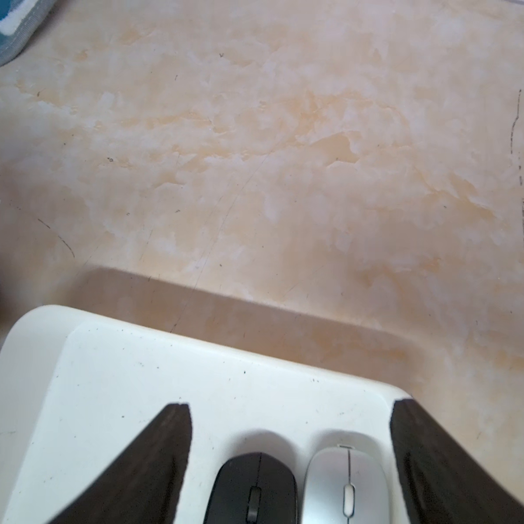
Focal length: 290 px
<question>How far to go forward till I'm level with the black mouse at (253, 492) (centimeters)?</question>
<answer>About 3.9 centimeters.</answer>
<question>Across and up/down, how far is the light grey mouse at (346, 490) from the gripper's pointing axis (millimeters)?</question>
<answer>Right: 38 millimeters; down: 115 millimeters.</answer>
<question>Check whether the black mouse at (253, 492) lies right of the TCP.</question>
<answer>No.</answer>
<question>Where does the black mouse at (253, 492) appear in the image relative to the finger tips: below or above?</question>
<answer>Below.</answer>
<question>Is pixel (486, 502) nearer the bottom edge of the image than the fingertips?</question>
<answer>Yes.</answer>
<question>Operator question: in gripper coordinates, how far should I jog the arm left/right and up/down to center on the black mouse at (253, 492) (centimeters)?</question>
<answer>Left: 2.0 centimeters; down: 11.2 centimeters.</answer>
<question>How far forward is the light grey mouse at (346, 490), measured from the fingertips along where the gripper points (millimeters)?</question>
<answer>About 42 millimeters.</answer>
